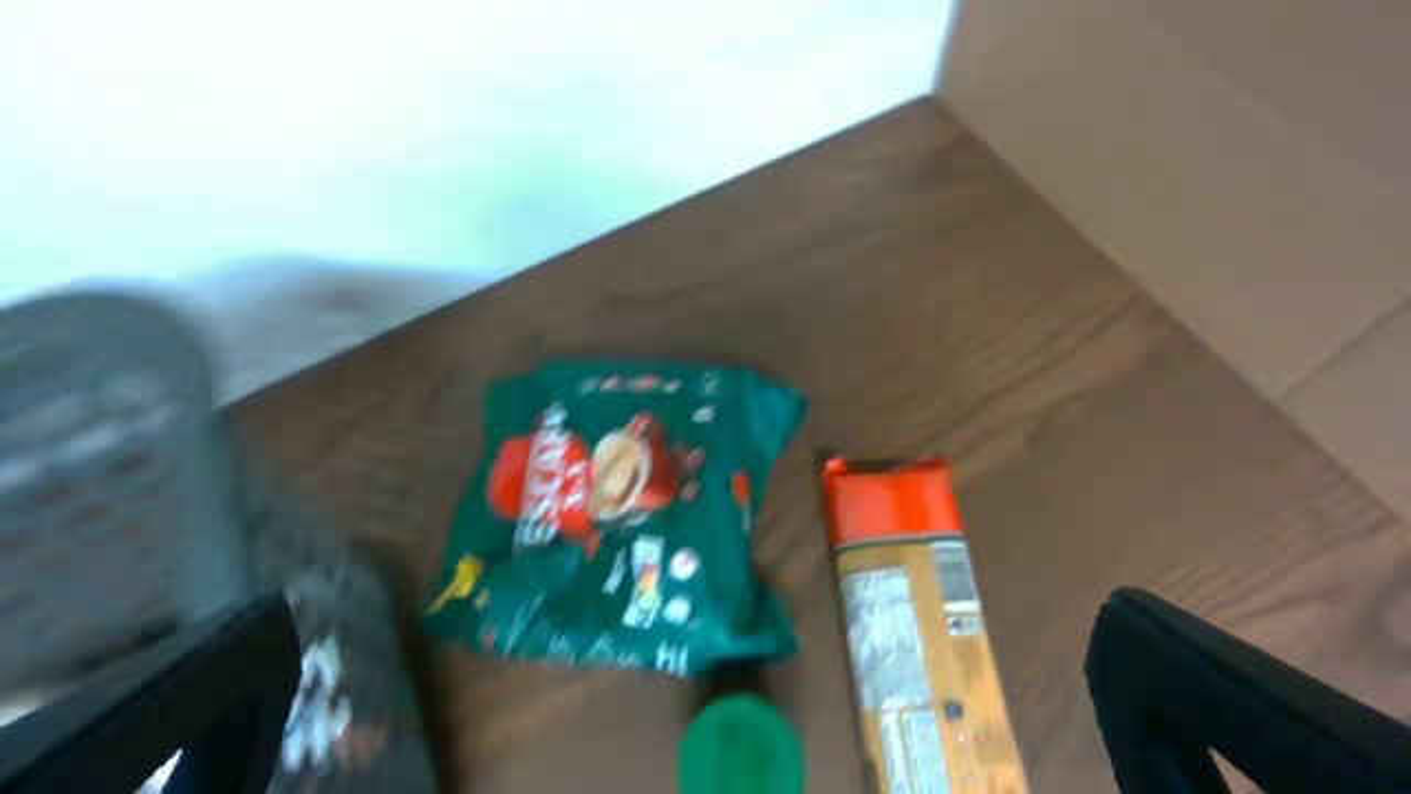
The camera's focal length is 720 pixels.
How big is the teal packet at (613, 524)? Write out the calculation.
Real span ~ 20.0 cm
Edges: (608, 664), (620, 362)
Span in the image = sqrt((620 - 608)**2 + (664 - 362)**2) = 302 px
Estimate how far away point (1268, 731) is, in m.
0.066
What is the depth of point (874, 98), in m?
0.683
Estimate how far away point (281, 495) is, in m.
0.366
